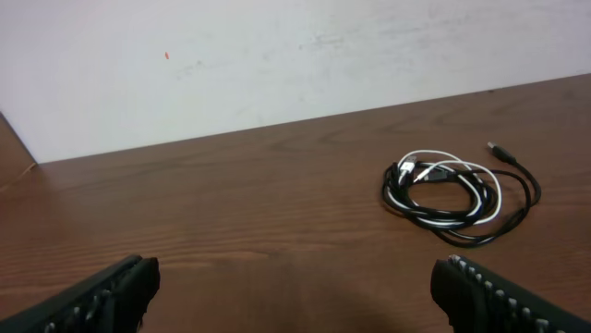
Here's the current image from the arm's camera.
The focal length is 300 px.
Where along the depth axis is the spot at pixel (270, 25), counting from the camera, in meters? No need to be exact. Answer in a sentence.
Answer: Looking through the camera, the spot at pixel (270, 25) is about 0.52 m away.
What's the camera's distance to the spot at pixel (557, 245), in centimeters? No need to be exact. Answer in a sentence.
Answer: The distance between the lens and the spot at pixel (557, 245) is 28 cm.
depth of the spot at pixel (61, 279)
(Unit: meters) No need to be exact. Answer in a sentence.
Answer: The spot at pixel (61, 279) lies at roughly 0.34 m from the camera.
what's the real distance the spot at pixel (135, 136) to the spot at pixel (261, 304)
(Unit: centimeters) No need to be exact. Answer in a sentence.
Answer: The spot at pixel (261, 304) lies at a distance from the spot at pixel (135, 136) of about 49 cm.
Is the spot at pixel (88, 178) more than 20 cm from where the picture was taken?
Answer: yes
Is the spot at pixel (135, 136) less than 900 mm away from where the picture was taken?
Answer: yes
